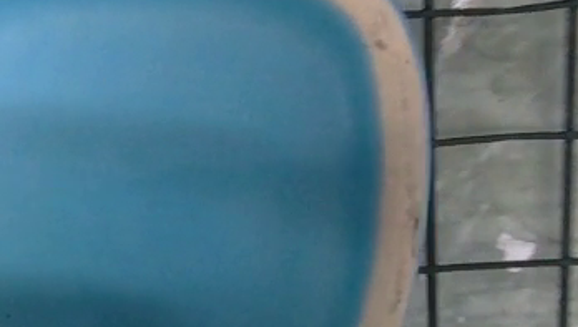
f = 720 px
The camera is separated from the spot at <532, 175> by 24 cm.
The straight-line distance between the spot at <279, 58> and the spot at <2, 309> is 4 cm.
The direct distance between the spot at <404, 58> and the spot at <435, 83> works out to 17 cm.
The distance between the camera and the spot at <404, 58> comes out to 7 cm.
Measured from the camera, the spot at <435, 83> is 23 cm away.
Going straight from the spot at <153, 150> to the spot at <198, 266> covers 1 cm.
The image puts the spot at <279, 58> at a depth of 7 cm.
